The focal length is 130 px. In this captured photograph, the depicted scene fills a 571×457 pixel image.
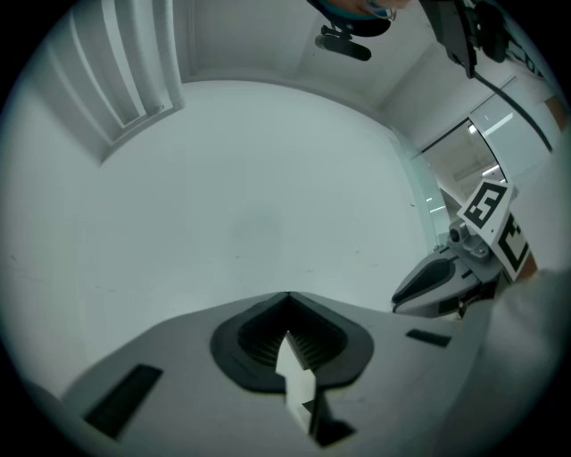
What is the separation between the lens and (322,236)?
0.570 m

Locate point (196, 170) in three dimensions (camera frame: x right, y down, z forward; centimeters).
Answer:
(-38.9, -25.1, 49.7)

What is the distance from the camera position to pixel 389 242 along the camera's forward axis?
681mm

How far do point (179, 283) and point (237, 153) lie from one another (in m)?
0.599

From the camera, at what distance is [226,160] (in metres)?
0.545

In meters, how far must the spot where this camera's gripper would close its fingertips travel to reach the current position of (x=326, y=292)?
0.478

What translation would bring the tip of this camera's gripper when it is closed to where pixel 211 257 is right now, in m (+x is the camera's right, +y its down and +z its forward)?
(-0.273, 0.053, 0.328)

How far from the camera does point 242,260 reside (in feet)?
1.522

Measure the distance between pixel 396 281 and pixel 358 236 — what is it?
397mm

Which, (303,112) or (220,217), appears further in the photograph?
(303,112)

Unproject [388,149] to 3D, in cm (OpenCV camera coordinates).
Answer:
(99.3, -76.0, 101.2)

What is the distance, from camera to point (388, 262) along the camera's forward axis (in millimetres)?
642

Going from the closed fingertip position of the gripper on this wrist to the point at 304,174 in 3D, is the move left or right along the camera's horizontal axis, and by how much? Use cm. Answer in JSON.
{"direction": "right", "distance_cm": 8.3}

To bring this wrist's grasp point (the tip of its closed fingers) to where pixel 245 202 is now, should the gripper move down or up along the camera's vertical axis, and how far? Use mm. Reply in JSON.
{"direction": "up", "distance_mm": 156}

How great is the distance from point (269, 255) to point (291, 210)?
20.9cm

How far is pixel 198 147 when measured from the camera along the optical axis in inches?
20.58

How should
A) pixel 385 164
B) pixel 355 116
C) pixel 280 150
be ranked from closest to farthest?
pixel 280 150 → pixel 385 164 → pixel 355 116

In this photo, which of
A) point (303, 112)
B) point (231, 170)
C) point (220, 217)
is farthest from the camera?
point (303, 112)

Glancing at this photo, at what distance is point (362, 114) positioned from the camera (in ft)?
3.594

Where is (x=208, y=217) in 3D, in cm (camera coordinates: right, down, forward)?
(-29.5, -3.9, 46.8)

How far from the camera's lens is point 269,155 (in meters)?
0.609

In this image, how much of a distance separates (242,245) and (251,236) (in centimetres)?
4.9

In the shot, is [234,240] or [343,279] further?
[343,279]

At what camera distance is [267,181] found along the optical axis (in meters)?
0.569

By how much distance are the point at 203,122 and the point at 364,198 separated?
1008 millimetres

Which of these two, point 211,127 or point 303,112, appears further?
point 303,112

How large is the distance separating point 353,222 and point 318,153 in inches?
16.91
